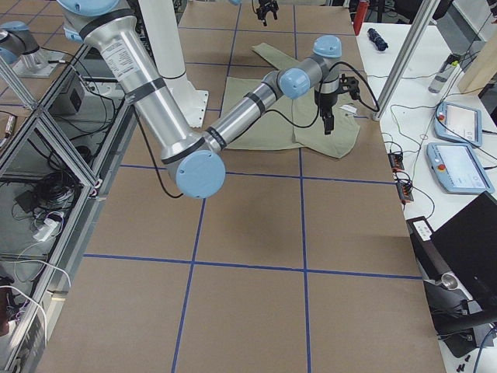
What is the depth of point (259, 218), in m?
1.119
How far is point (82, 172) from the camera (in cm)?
199.1
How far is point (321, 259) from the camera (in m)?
1.032
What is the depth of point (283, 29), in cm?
196.2
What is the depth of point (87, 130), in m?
2.401
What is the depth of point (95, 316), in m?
0.919
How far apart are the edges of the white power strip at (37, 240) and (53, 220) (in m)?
0.162
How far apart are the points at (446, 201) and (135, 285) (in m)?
1.334
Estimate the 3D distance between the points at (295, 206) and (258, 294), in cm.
37.2
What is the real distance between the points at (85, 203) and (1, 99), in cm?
78.0
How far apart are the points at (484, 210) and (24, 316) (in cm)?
213.5
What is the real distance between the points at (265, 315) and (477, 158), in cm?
131.2
